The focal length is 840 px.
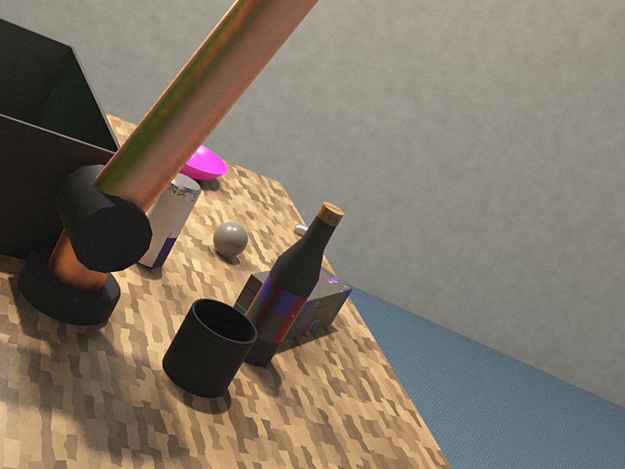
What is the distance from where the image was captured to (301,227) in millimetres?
1618

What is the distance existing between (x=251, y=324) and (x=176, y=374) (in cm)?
10.6

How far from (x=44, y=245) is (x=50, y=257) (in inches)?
2.20

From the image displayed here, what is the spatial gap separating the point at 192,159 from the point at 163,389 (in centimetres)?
80.0

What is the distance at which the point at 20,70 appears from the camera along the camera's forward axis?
51.32 inches

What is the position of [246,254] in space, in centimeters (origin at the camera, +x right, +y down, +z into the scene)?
(-11.1, 3.4, 140.8)

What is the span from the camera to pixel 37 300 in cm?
94.5

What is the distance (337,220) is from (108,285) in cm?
29.0

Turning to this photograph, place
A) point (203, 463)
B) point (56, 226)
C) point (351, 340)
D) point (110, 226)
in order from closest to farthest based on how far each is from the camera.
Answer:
point (203, 463) < point (110, 226) < point (56, 226) < point (351, 340)

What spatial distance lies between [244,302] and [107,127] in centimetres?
30.3

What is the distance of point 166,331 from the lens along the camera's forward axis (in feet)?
3.461

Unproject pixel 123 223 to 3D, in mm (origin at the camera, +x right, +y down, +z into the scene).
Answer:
(-209, -13, 927)

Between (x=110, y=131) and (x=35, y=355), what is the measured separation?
321 millimetres

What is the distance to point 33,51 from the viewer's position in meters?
1.296

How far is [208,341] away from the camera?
0.940 meters

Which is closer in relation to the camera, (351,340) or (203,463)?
(203,463)

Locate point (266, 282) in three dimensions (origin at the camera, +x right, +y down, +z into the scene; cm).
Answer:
(-5.9, 6.2, 107.1)

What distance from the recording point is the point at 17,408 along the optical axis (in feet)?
2.599

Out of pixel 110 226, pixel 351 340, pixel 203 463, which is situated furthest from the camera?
pixel 351 340

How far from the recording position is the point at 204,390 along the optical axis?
963mm

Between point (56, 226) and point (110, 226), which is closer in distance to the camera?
point (110, 226)

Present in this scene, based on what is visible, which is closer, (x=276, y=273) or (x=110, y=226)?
(x=110, y=226)

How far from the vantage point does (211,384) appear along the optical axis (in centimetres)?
96.2
